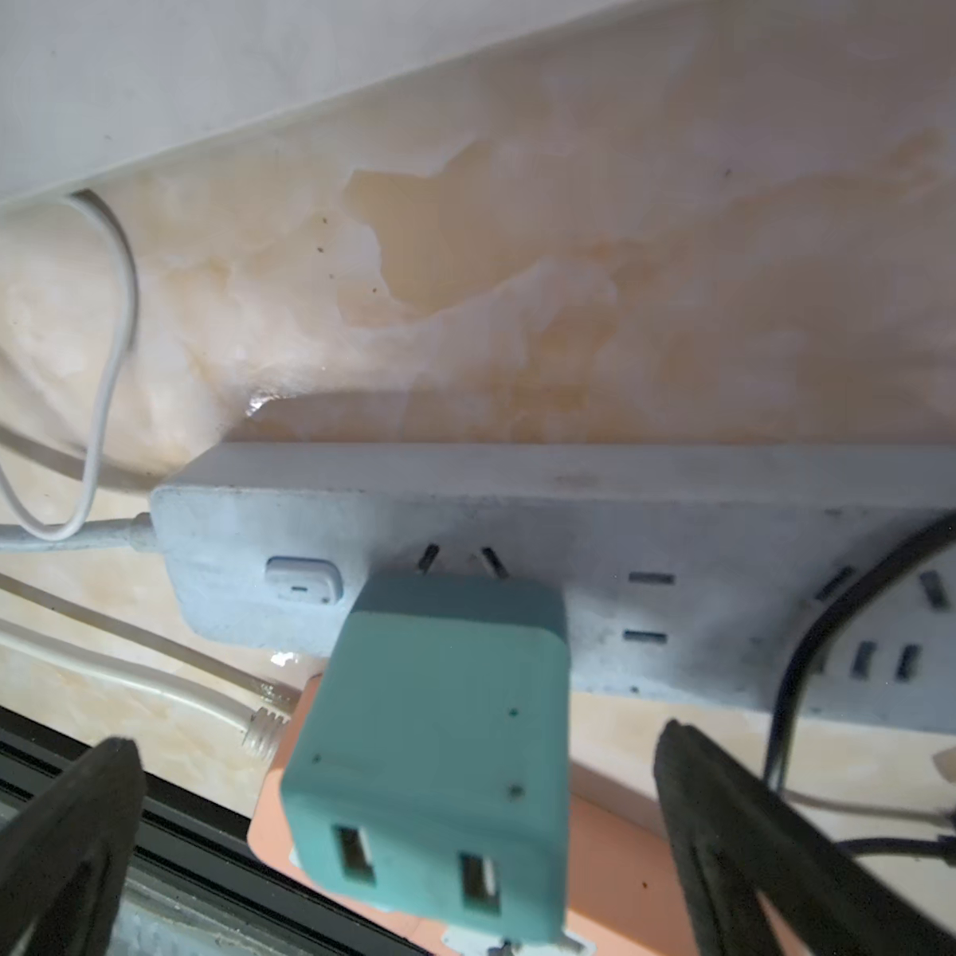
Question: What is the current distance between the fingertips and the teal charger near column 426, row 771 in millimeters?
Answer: 24 mm

